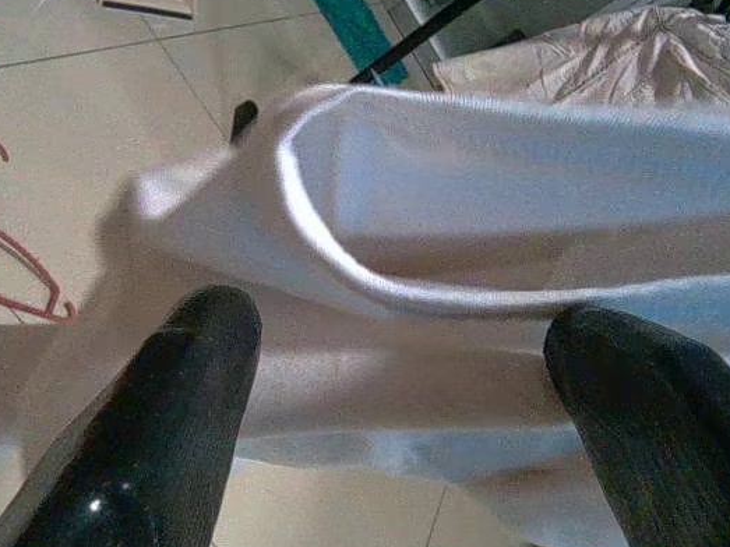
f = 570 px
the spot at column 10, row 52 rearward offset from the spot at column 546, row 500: 72.1 cm
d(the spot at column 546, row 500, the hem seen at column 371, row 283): 5.9 cm
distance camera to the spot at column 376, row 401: 10.8 cm
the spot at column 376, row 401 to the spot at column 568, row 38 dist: 100.4 cm
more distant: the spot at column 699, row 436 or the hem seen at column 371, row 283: The hem seen at column 371, row 283
